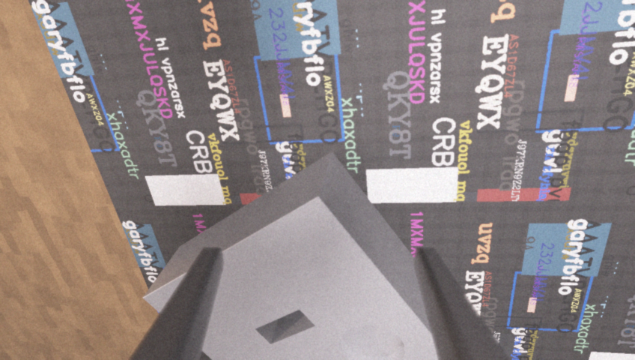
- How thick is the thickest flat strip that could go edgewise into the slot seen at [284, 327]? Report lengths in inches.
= 0.8
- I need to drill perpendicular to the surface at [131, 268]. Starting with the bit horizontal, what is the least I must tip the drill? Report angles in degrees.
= 90
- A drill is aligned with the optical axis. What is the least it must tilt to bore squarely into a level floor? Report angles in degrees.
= 31
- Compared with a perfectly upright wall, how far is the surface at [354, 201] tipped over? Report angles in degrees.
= 0
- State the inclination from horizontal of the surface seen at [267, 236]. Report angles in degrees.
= 0
